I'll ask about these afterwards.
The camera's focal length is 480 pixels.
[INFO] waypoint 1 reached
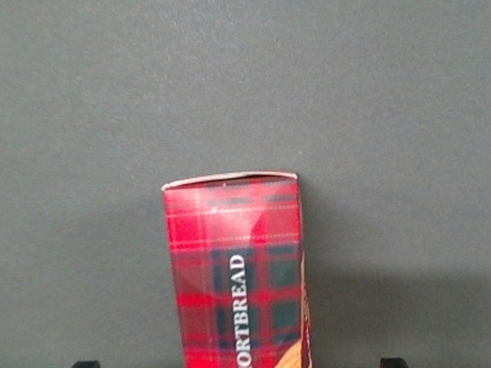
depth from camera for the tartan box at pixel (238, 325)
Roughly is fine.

Approximately 6 inches

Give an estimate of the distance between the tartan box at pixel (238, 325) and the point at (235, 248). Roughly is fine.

Approximately 1 inch

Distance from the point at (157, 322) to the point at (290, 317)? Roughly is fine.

Approximately 5 inches

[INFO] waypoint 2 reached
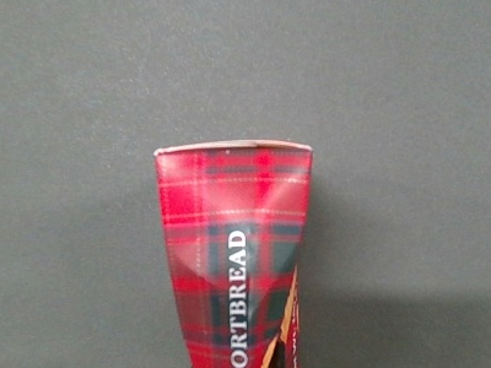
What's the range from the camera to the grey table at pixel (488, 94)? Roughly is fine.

Approximately 9 inches

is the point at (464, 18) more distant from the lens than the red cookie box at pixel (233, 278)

Yep

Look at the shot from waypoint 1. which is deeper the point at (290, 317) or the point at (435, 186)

The point at (435, 186)

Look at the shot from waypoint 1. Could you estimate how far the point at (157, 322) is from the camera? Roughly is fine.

Approximately 10 inches

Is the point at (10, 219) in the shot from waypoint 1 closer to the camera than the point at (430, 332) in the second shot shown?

Nope

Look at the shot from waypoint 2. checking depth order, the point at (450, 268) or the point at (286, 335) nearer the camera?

The point at (286, 335)

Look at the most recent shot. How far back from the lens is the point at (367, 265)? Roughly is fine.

Approximately 9 inches

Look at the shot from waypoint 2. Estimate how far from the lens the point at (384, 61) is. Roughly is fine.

Approximately 9 inches

